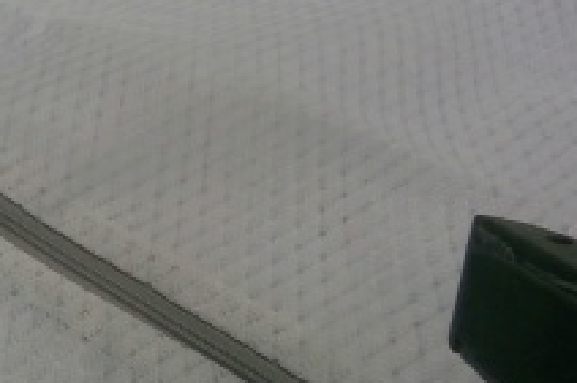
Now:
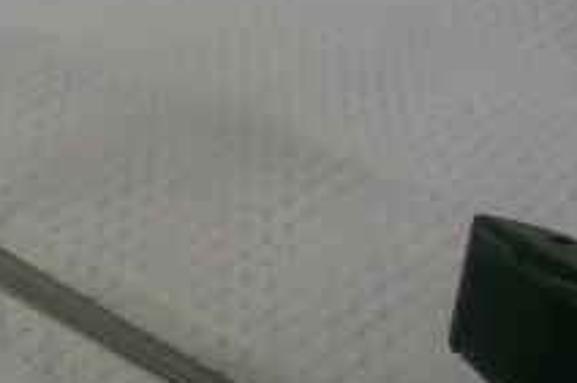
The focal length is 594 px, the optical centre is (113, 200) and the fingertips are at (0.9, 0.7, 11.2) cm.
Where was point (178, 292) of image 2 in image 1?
[233, 279]
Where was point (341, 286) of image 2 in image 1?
[397, 279]
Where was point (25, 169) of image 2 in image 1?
[85, 157]
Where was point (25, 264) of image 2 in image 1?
[84, 249]
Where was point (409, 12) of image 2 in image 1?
[469, 10]
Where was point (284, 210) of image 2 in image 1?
[340, 203]
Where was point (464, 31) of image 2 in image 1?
[526, 30]
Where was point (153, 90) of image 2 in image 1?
[210, 84]
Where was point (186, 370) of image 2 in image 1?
[242, 356]
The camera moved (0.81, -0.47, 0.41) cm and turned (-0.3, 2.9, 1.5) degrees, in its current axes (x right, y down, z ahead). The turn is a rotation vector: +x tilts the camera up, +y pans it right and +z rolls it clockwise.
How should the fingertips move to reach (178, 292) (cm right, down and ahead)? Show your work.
Match in image 1: (233, 279)
Lens distortion: small
Corrected for the turn = (233, 279) rotated by (0.3, -2.9, -1.5) degrees = (204, 272)
Parallax in x = 204 - 178 = 26 px
Pixels from centre = 204 - 113 = 91 px
Depth = (focal length * move right - pixels from centre * move ahead) / parallax = (594 * 0.81 - 91 * 0.41) / 26 = (481.14 - 37.31) / 26 = 443.83 / 26 = 17.1 cm
Right of the camera = (x - centre x) * depth / focal length = (178 - 113) * 17.1 / 594 = 1.9 cm
Down from the camera = (y - centre y) * depth / focal length = (292 - 200) * 17.1 / 594 = 2.6 cm
Offset = (right, down, depth) - fingertips = (1.9, 2.6, 17.1) - (0.9, 0.7, 11.2) = (1.0, 1.9, 5.9) cm
If I closed now, would that point be between the fingertips? no
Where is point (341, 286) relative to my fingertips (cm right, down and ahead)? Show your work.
Match in image 1: (397, 279)
Lens distortion: small
Corrected for the turn = (397, 279) rotated by (0.3, -2.9, -1.5) degrees = (363, 267)
Parallax in x = 363 - 341 = 22 px
Pixels from centre = 363 - 113 = 250 px
Depth = (focal length * move right - pixels from centre * move ahead) / parallax = (594 * 0.81 - 250 * 0.41) / 22 = (481.14 - 102.5) / 22 = 378.64 / 22 = 17.2 cm
Right of the camera = (x - centre x) * depth / focal length = (341 - 113) * 17.2 / 594 = 6.6 cm
Down from the camera = (y - centre y) * depth / focal length = (286 - 200) * 17.2 / 594 = 2.5 cm
Offset = (right, down, depth) - fingertips = (6.6, 2.5, 17.2) - (0.9, 0.7, 11.2) = (5.7, 1.8, 6.0) cm
If I closed now, would that point be between the fingertips? no
